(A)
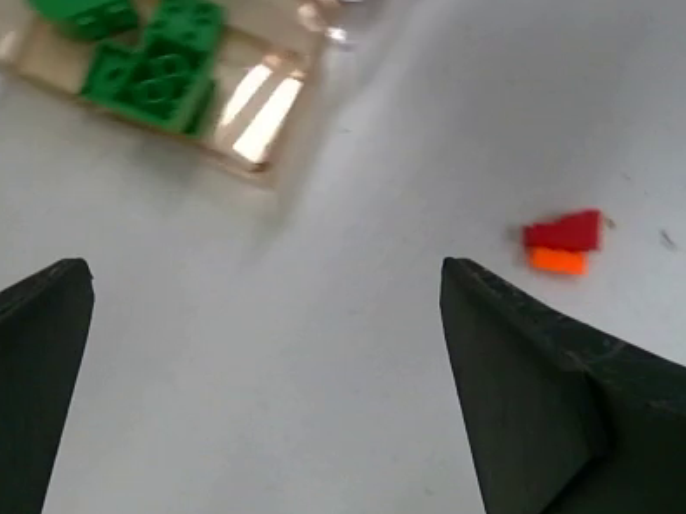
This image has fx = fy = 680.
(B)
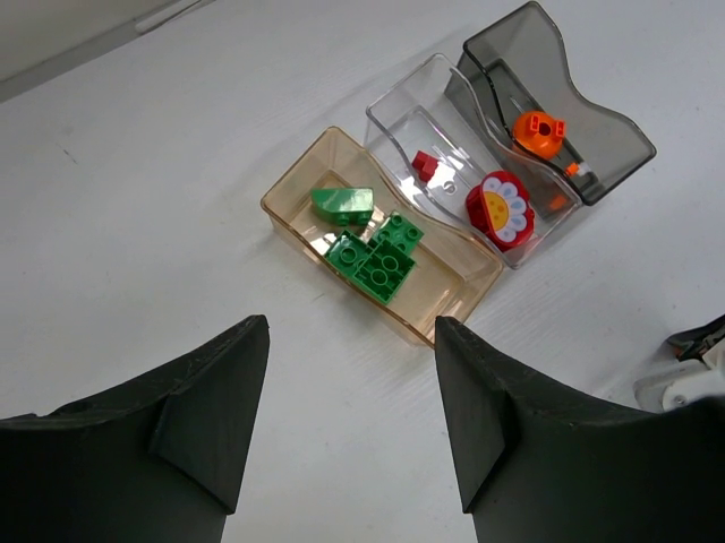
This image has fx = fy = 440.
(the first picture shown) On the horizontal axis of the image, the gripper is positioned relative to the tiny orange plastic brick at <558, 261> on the left.
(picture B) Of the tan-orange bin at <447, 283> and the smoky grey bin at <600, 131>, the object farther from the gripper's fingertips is the smoky grey bin.
